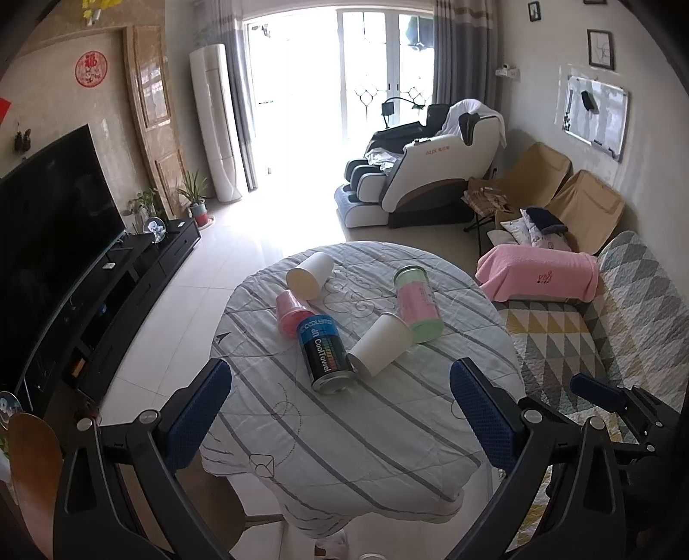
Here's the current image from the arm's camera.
From the viewpoint of this photo, pixel x=166, y=188 is 6.0 feet away.
In this photo, of pixel x=186, y=188 and pixel x=450, y=471, the more distant one is pixel x=186, y=188.
The distance from pixel x=169, y=176 to pixel x=339, y=97 is 6.2 feet.
The distance between the lens and pixel x=290, y=232 is 6.7 feet.
Seen from the camera, of pixel x=358, y=385 and pixel x=169, y=176 the further one is pixel x=169, y=176.
The camera is separated from pixel x=339, y=97 by 7.6 feet.
